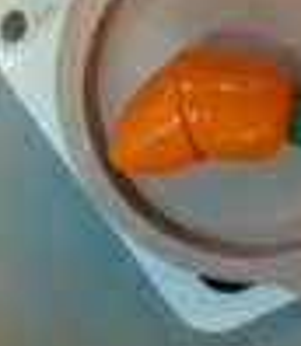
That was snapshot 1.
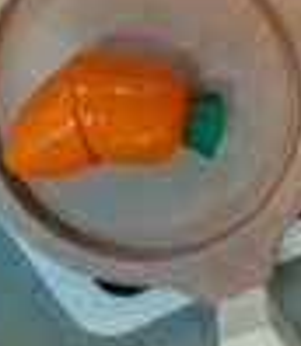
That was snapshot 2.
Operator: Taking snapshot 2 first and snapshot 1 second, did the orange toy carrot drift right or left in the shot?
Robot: Right
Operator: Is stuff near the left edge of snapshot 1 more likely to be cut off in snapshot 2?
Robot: Yes
